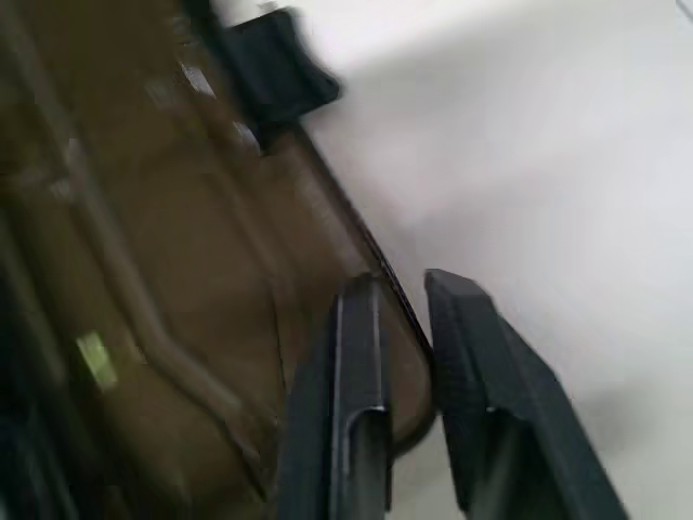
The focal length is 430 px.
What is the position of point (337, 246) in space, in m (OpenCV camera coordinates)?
(-0.001, -0.003, 0.109)

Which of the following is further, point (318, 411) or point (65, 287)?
point (65, 287)

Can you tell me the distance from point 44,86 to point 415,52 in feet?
0.352

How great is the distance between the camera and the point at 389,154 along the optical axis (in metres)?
0.124

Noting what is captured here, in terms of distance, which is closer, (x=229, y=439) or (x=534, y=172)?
(x=229, y=439)

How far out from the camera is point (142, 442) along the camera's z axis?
3.71 inches

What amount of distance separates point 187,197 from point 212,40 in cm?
4.8

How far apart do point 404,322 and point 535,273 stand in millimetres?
47

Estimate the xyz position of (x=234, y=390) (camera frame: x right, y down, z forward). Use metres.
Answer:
(-0.025, 0.031, 0.099)

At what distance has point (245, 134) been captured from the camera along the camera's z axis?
11.2cm

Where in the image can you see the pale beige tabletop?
[540,140]

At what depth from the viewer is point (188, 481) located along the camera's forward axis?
0.094 metres

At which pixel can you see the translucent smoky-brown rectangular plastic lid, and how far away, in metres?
[162, 282], 0.105 metres

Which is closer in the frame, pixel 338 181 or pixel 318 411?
pixel 318 411

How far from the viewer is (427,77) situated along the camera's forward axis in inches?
5.26

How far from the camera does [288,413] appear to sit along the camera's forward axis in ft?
0.210

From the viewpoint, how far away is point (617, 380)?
0.374 feet

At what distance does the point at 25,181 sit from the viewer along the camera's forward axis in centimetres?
10.9

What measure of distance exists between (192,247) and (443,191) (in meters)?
0.071
